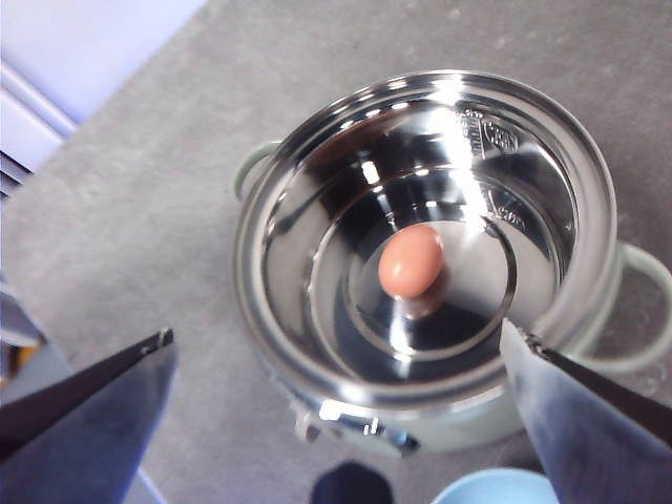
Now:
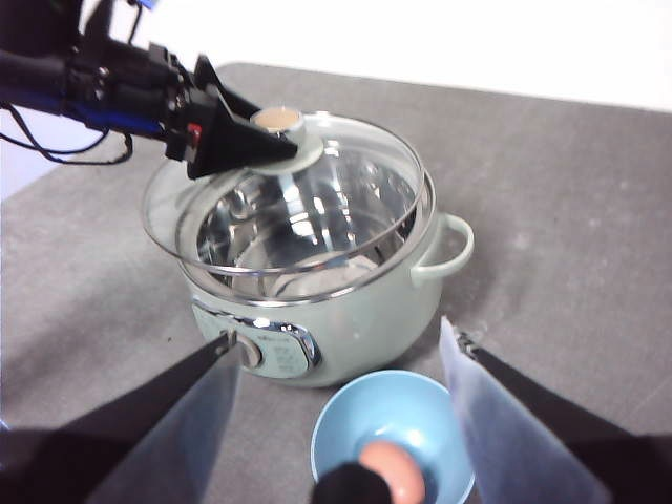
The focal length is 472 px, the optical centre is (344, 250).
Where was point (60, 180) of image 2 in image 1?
[135, 96]
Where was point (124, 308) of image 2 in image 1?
[203, 280]
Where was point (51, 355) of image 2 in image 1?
[136, 333]
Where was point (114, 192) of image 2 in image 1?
[189, 115]
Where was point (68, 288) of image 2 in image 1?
[148, 247]
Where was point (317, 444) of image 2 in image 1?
out of view
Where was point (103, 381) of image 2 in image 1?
[184, 375]
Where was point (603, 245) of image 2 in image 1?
out of view
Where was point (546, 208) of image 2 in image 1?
out of view
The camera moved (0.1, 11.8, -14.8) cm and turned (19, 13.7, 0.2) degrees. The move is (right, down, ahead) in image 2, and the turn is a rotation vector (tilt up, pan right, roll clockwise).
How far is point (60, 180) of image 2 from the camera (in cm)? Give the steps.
In image 1: (135, 96)
Lens distortion: small
Without the rotation = (135, 96) rotated by (-19, -13.7, -0.2) degrees = (-3, 249)
Shift in y = 249 - 180 = 69 px
Pixels from centre = 249 - 250 = -1 px
Depth = (focal length * move down - pixels from centre * move ahead) / shift = (472 * 11.8 - (-1) * (-14.8)) / 69 = (5569.6 - 14.8) / 69 = 5554.8 / 69 = 80.5 cm
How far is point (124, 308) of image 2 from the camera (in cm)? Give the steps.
In image 1: (203, 280)
Lens distortion: small
Without the rotation = (203, 280) rotated by (-19, -13.7, -0.2) degrees = (48, 462)
Shift in y = 462 - 308 = 154 px
Pixels from centre = 462 - 250 = 212 px
Depth = (focal length * move down - pixels from centre * move ahead) / shift = (472 * 11.8 - 212 * (-14.8)) / 154 = (5569.6 - (-3137.6)) / 154 = 8707.2 / 154 = 56.5 cm
